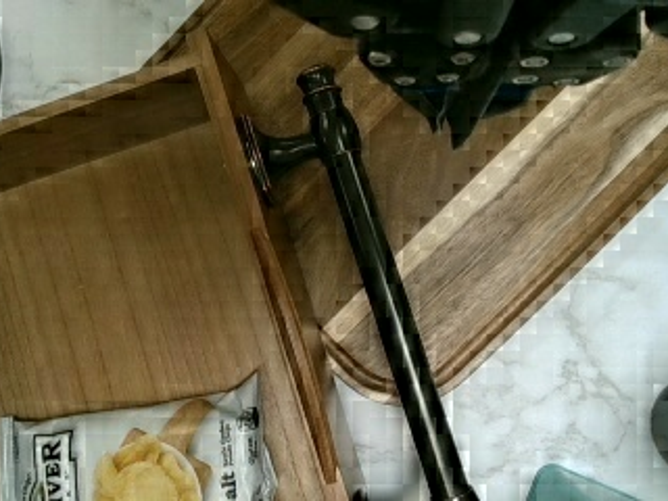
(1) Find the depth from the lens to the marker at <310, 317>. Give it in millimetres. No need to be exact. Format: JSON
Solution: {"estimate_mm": null}
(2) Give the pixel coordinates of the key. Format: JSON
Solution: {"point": null}
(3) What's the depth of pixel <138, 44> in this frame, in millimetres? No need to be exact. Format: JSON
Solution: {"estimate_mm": 474}
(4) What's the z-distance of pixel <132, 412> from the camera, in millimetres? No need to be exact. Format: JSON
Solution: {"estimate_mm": 401}
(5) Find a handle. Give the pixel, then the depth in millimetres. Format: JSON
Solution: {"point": [380, 282], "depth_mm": 365}
